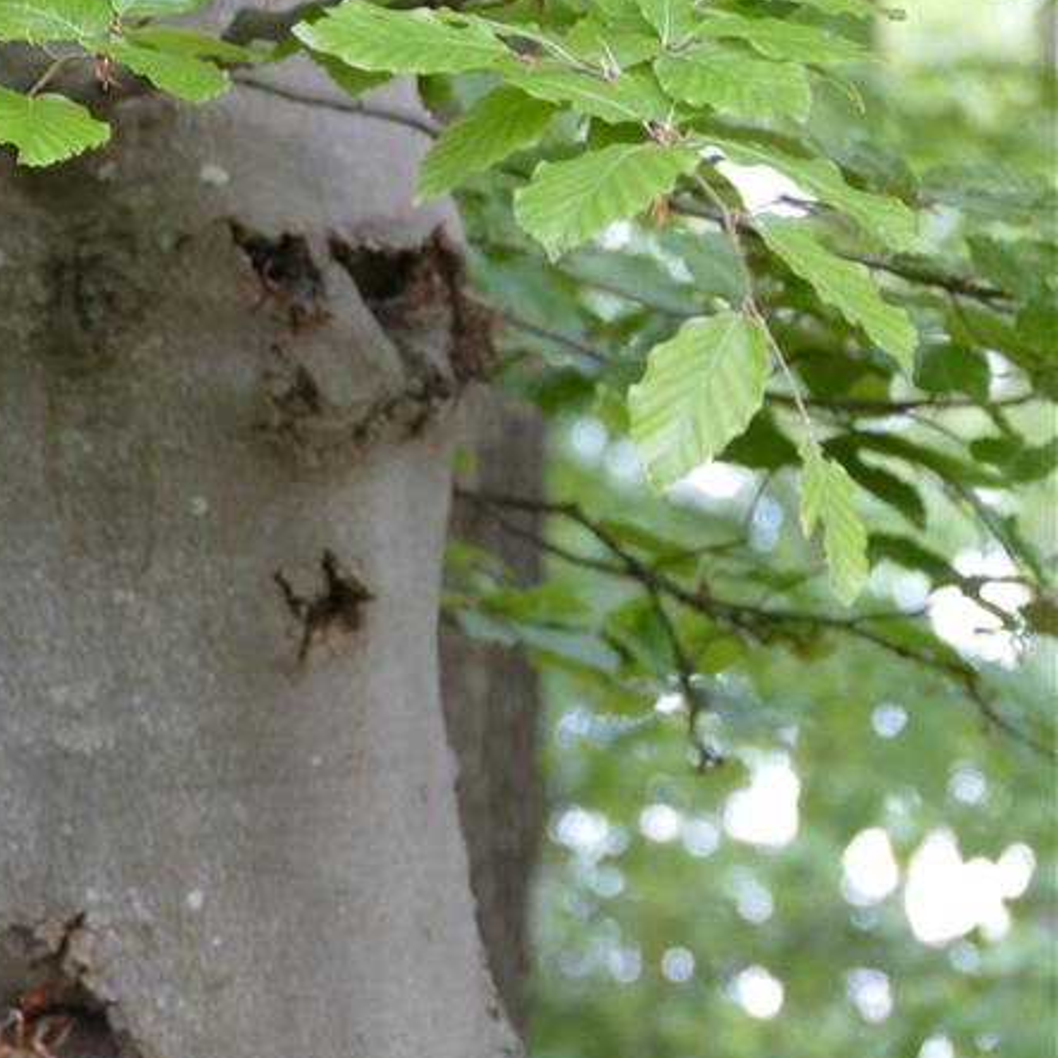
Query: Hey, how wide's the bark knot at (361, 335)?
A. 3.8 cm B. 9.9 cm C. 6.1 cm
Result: B. 9.9 cm
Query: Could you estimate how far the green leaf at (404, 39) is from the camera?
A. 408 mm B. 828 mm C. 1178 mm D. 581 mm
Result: C. 1178 mm
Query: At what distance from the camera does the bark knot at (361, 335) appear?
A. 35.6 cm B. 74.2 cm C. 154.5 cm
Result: C. 154.5 cm
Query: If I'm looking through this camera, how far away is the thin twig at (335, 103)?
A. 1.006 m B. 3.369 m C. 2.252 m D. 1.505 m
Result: D. 1.505 m
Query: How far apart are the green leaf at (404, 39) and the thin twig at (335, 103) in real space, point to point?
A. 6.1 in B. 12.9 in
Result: B. 12.9 in
